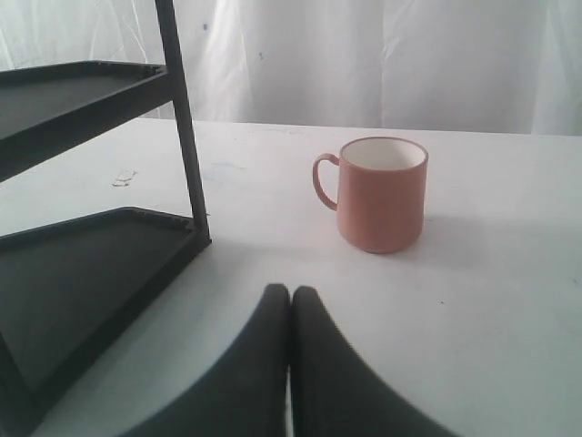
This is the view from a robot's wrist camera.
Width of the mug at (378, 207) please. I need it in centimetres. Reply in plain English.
The true width of the mug at (378, 207) is 11.1 centimetres.

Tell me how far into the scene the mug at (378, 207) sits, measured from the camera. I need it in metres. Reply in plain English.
From the viewpoint of this photo, the mug at (378, 207) is 0.406 metres away.

